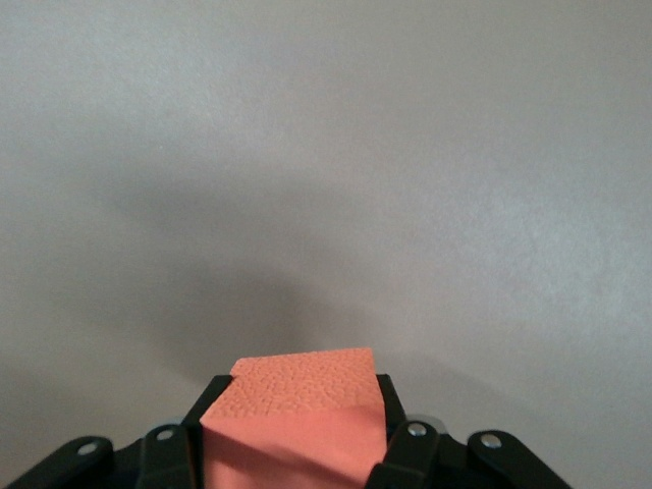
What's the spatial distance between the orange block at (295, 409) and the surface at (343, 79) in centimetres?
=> 19.1
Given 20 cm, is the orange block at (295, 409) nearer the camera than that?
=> Yep.
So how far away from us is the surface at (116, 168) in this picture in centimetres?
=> 26.2
